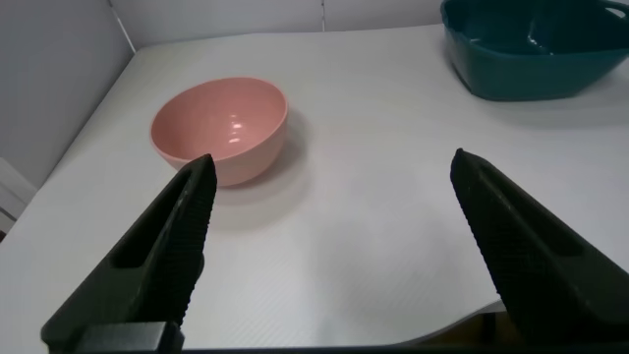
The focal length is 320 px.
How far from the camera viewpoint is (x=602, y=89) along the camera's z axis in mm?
429

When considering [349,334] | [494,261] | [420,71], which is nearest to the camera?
[494,261]

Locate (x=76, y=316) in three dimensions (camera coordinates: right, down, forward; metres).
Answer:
(-0.047, 0.028, 0.063)

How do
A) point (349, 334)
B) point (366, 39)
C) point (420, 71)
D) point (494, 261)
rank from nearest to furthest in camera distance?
point (494, 261)
point (349, 334)
point (420, 71)
point (366, 39)

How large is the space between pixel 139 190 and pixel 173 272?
0.337m

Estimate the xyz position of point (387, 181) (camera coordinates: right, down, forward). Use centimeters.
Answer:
(8.8, 0.6, 35.1)

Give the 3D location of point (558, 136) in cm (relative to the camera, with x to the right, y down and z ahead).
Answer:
(29.9, -4.7, 37.5)

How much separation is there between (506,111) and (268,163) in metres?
0.322

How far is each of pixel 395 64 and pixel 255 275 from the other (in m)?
0.411

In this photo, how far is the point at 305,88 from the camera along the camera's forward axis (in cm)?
49.6

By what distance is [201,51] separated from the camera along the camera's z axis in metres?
0.626

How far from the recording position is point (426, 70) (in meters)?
0.503

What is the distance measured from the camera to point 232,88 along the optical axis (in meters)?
0.399

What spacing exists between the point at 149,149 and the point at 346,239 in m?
0.293

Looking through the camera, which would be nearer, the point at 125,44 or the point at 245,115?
the point at 245,115

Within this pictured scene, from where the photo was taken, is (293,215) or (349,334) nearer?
(349,334)

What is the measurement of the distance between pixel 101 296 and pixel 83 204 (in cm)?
37.1

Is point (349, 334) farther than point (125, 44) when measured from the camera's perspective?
No

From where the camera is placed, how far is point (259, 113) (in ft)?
1.337

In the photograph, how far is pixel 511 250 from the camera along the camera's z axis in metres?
0.083

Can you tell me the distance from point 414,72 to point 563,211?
29.3cm

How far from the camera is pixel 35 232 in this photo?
1.124 ft

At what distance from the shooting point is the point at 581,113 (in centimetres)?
40.0
